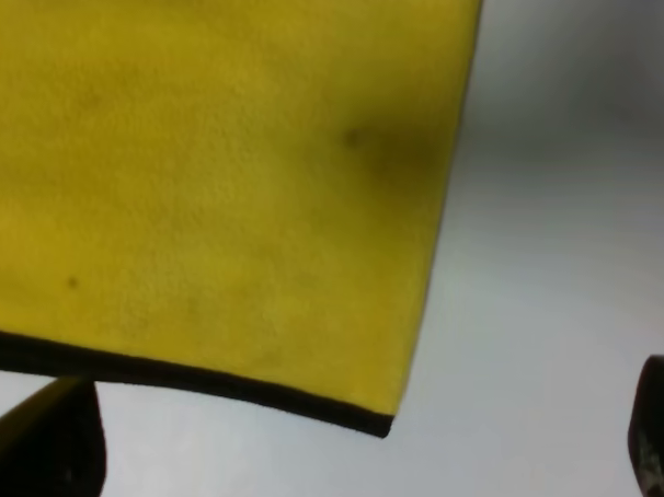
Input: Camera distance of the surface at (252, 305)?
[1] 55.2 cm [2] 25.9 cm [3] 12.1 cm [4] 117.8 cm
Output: 2
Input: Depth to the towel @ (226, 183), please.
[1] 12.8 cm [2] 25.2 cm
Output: 2
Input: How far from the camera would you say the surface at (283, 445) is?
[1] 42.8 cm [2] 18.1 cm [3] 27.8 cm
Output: 3
